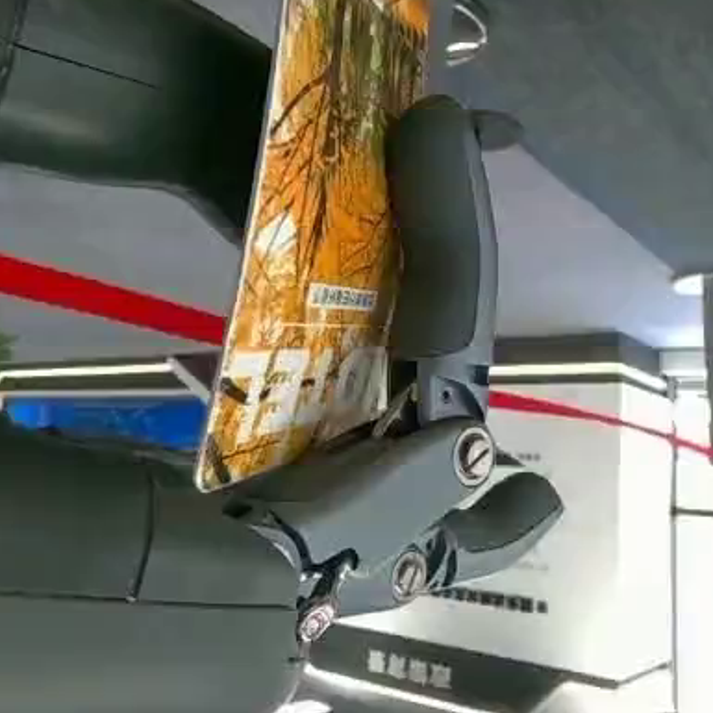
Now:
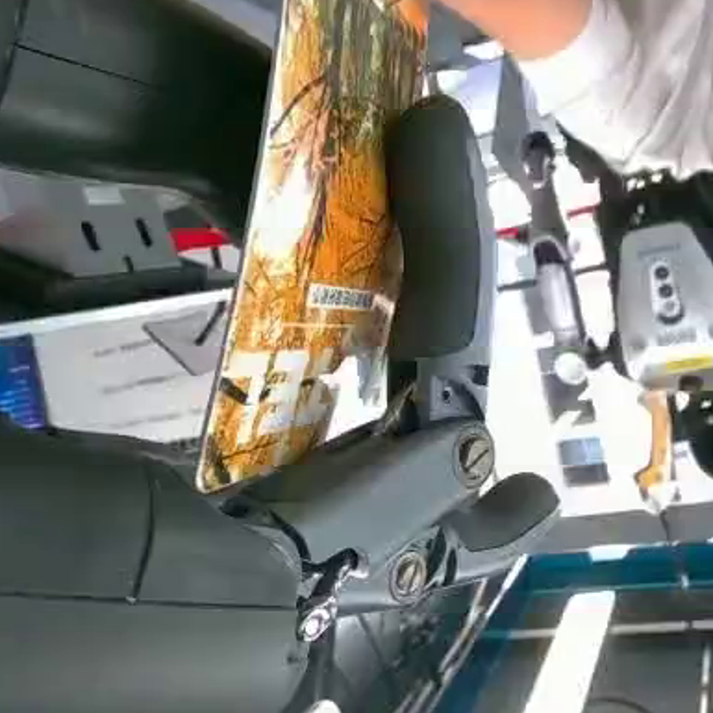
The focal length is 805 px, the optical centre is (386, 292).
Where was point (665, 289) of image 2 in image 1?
out of view
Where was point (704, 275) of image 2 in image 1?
out of view
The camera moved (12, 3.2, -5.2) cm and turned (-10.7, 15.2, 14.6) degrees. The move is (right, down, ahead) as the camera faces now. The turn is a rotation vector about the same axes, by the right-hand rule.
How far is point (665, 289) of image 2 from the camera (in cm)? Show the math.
In image 1: out of view, so can't triangulate
Estimated depth ≈ 175.8 cm
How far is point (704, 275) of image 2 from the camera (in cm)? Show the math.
In image 1: out of view, so can't triangulate
Estimated depth ≈ 171.8 cm
